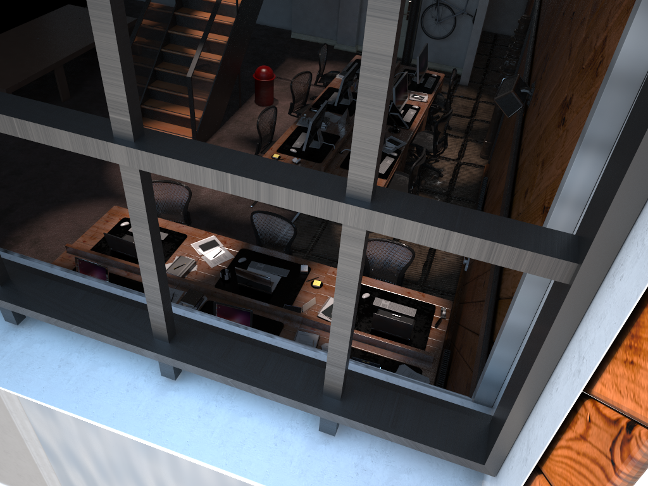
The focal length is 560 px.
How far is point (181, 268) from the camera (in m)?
5.973
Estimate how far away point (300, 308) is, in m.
5.614
